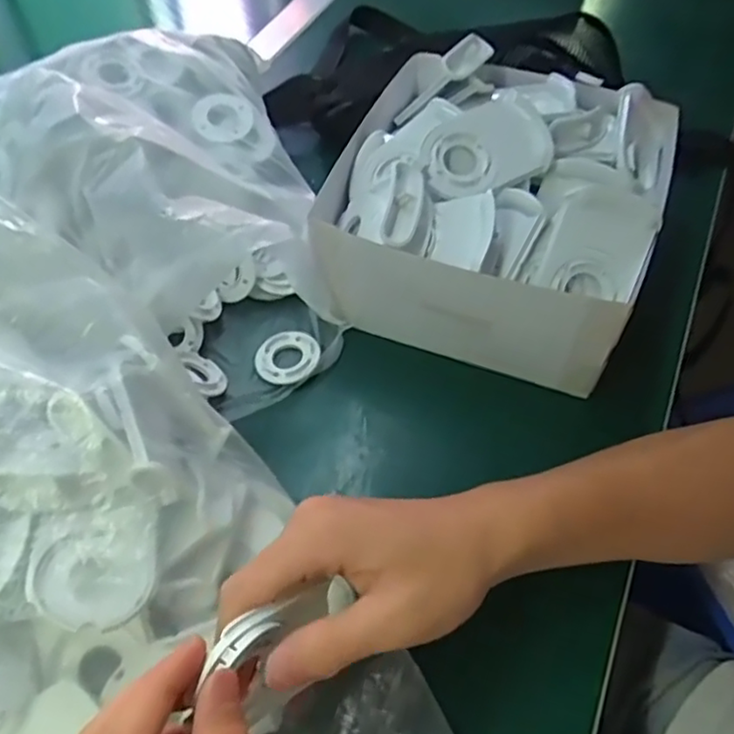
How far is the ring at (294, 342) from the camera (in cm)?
44.5
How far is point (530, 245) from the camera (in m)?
0.399
